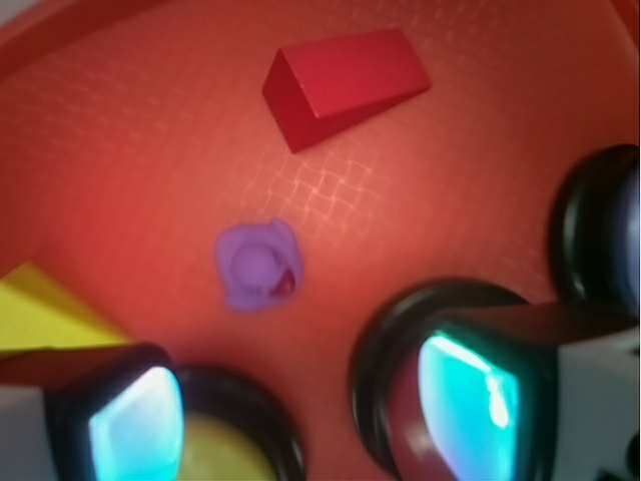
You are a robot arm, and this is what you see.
Estimate how far from the lens the surface at (x=627, y=161) is.
Answer:
About 11.4 cm from the camera.
How far off is the surface at (x=234, y=67) from whoever took this picture?
Answer:
13.4 cm, roughly.
what is distance of the surface at (x=55, y=212) to the camera
Answer:
13.2 cm or so.
Compared to the surface at (x=599, y=252), how much farther from the lens is the surface at (x=513, y=193)?
Answer:
The surface at (x=513, y=193) sits 2.3 cm further back.
What is the distance between the surface at (x=55, y=212) and the surface at (x=599, y=252), measured point to point?
Answer:
Roughly 21.4 cm in a straight line.
Checking: how far is the surface at (x=284, y=382) from my camera right now?
Answer:
13.3 cm.
If I'm looking through this camera, how far away is the surface at (x=414, y=16)?
Answer:
The camera is 13.6 cm from the surface at (x=414, y=16).
